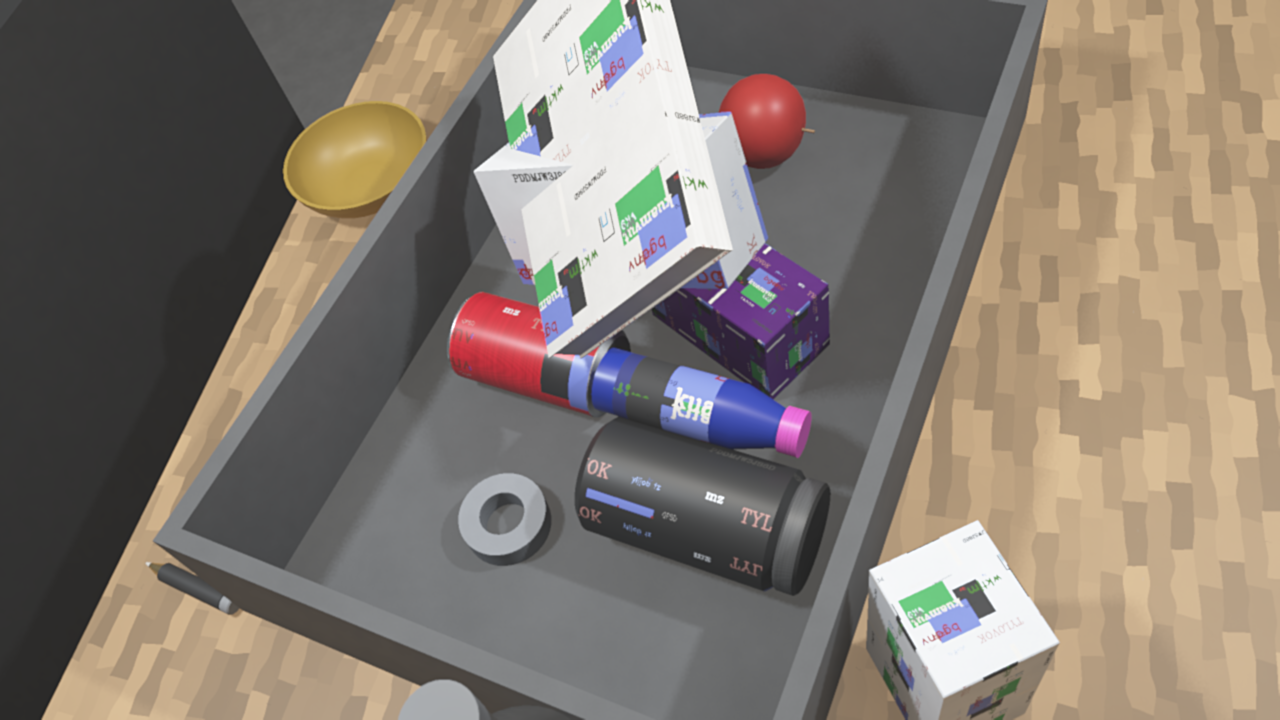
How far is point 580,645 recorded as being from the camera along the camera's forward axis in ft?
2.290

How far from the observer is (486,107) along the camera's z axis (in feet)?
2.799

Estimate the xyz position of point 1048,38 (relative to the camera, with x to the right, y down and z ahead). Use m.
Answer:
(0.356, -0.280, 0.936)

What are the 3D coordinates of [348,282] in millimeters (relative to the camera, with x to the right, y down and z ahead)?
(-203, -54, 747)

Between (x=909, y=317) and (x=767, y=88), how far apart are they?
0.700 ft

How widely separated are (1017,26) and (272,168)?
887 mm

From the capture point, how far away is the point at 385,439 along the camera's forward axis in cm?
81.1

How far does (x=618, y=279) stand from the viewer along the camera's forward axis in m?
0.649

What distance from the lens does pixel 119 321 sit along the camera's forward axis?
1.082 meters

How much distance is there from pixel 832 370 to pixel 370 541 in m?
0.354

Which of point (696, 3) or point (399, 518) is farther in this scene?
point (696, 3)

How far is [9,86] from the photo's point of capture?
928 millimetres

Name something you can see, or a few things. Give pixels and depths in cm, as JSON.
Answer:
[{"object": "bowl", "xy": [353, 158], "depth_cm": 98.4}, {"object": "jar", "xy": [702, 505], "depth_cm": 65.5}]

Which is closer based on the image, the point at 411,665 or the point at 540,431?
the point at 411,665

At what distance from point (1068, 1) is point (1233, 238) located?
0.943 feet

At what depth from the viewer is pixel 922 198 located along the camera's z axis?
85.6cm

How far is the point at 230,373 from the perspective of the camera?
87.4 cm

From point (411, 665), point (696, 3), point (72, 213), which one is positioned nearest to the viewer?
point (411, 665)
